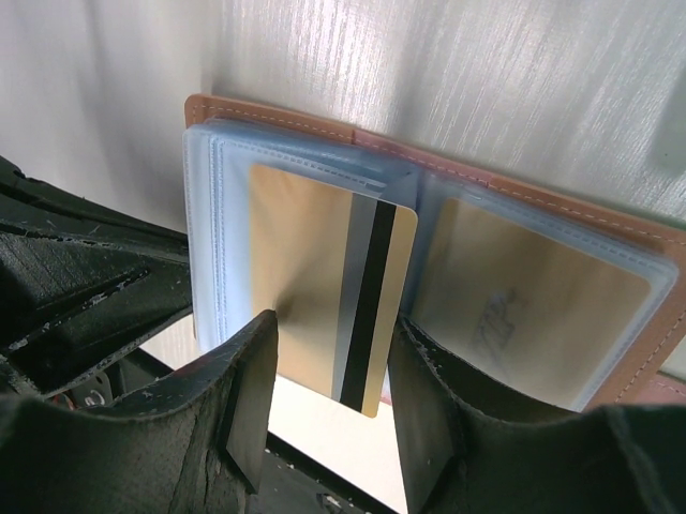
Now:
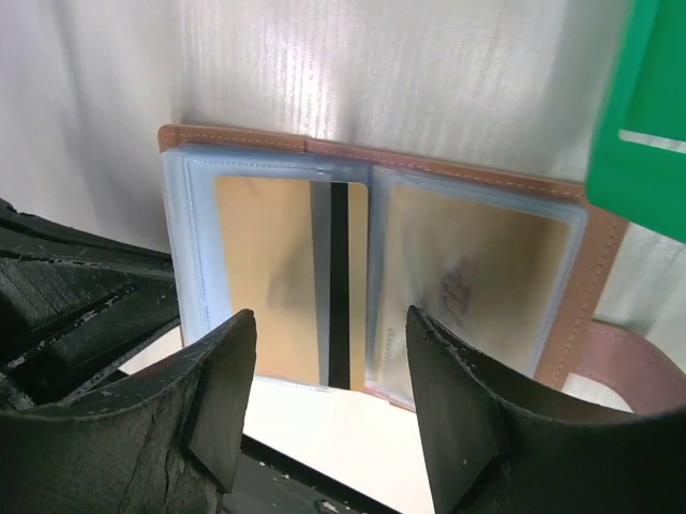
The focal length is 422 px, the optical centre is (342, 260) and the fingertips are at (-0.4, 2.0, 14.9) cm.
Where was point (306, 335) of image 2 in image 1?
[328, 344]
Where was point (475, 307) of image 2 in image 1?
[516, 344]
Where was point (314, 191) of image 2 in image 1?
[357, 199]
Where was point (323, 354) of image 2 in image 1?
[339, 368]
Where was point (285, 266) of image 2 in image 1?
[314, 271]
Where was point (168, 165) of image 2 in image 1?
[193, 144]
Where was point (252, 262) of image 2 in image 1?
[279, 262]
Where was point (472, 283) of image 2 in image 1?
[517, 319]
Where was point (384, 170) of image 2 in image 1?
[440, 179]
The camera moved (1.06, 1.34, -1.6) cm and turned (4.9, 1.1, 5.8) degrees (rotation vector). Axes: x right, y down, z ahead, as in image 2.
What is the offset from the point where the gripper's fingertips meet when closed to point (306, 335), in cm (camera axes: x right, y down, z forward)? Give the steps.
Same point in image 1: (328, 344)
Lens distortion: small
Corrected for the turn = (328, 344) rotated by (-4.9, -1.1, -5.8) degrees = (330, 384)
Shift in y = 384 − 335 = 49 px
Pixels from centre = 384 − 260 = 124 px
Depth = (focal length × move down − pixels from centre × move ahead) ÷ shift = (422 × 1.34 − 124 × (-1.6)) ÷ 49 = (565.48 − (-198.4)) ÷ 49 = 763.88 ÷ 49 = 15.6 cm
Right of the camera = (x − centre x) × depth ÷ focal length = (306 − 342) × 15.6 ÷ 422 = -1.3 cm
Down from the camera = (y − centre y) × depth ÷ focal length = (335 − 260) × 15.6 ÷ 422 = 2.8 cm
From the fingertips = (right, down, depth) − fingertips = (-1.3, 2.8, 15.6) − (-0.4, 2.0, 14.9) = (-0.9, 0.8, 0.7) cm
Is that point where the fingertips would close? maybe
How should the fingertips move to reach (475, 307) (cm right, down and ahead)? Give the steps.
Same point in image 1: (516, 344)
Lens distortion: small
Corrected for the turn = (516, 344) rotated by (-4.9, -1.1, -5.8) degrees = (519, 363)
Shift in y = 363 − 307 = 56 px
Pixels from centre = 363 − 260 = 103 px
Depth = (focal length × move down − pixels from centre × move ahead) ÷ shift = (422 × 1.34 − 103 × (-1.6)) ÷ 56 = (565.48 − (-164.8)) ÷ 56 = 730.28 ÷ 56 = 13.0 cm
Right of the camera = (x − centre x) × depth ÷ focal length = (475 − 342) × 13.0 ÷ 422 = 4.1 cm
Down from the camera = (y − centre y) × depth ÷ focal length = (307 − 260) × 13.0 ÷ 422 = 1.4 cm
From the fingertips = (right, down, depth) − fingertips = (4.1, 1.4, 13.0) − (-0.4, 2.0, 14.9) = (4.5, -0.6, -1.9) cm
Is that point where the fingertips would close? no
